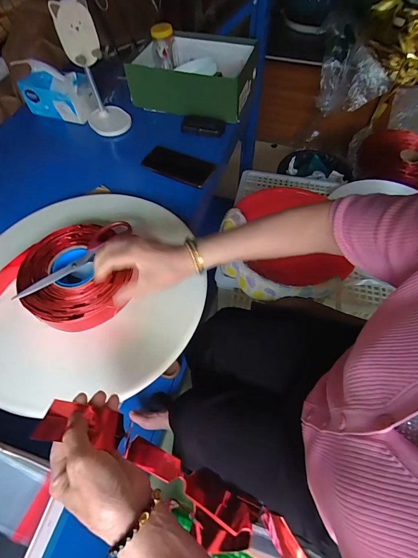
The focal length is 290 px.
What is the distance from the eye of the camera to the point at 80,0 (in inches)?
22.94

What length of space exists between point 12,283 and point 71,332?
140 millimetres

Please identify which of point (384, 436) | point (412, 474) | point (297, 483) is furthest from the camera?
point (297, 483)

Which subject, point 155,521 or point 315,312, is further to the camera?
point 315,312

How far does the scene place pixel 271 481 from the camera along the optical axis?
0.433 m

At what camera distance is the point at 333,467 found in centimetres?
29.0

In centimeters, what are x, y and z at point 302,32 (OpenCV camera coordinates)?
(42.9, -112.7, 131.9)

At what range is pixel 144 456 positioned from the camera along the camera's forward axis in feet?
1.644

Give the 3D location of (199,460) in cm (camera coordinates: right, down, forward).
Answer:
(-1.6, 31.2, 51.0)

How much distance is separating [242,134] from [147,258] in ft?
2.755

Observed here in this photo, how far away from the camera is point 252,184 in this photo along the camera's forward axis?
97.5 cm

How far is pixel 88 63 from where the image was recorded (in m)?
0.668

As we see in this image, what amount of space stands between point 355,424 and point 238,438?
0.875 ft

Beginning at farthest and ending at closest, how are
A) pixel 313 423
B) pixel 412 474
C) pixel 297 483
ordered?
pixel 297 483 > pixel 313 423 > pixel 412 474

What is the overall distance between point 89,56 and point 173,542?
85.3 centimetres

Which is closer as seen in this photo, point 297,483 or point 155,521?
point 155,521

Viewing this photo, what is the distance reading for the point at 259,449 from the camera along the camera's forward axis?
45.8cm

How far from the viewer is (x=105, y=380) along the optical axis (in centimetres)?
43.1

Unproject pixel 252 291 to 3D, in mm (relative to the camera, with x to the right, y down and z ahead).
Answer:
(102, 28, 687)

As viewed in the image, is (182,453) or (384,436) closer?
(384,436)

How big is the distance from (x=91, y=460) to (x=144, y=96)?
838mm

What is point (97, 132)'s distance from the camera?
0.766 meters

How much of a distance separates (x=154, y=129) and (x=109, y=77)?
22.9 cm
